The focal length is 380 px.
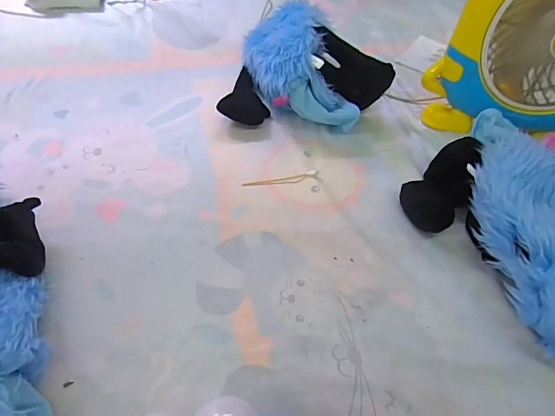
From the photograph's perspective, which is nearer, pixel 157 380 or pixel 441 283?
pixel 157 380

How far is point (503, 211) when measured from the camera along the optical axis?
1.222ft

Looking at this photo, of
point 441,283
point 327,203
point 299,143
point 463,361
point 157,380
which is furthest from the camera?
point 299,143

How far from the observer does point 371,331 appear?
35.4cm

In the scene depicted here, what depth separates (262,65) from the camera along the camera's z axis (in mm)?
521

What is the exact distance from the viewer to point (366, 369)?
0.33m

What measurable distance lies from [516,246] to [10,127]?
1.985ft

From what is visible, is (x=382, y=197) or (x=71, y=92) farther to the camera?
(x=71, y=92)

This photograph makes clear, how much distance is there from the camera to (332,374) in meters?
0.32

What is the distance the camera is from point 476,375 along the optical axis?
336 mm

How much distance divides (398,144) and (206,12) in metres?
0.48

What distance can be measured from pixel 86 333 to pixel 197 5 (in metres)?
0.69

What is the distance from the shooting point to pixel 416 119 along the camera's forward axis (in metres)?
0.59

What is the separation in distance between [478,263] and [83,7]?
2.623 feet

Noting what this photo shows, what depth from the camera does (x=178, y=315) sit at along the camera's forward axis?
1.140 ft

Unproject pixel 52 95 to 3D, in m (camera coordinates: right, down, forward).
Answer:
(-0.326, -0.163, 0.547)

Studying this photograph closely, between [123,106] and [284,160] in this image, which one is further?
[123,106]

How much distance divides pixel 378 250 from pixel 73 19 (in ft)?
2.28

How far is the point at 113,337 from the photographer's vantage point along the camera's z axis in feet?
1.09

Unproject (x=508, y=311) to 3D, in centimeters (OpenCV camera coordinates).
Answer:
(21.9, 9.9, 37.5)

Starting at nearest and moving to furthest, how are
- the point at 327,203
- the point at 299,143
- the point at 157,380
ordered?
the point at 157,380
the point at 327,203
the point at 299,143

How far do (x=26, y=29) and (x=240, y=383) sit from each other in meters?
0.71

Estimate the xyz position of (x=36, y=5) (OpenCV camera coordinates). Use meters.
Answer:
(-0.451, -0.378, 0.709)
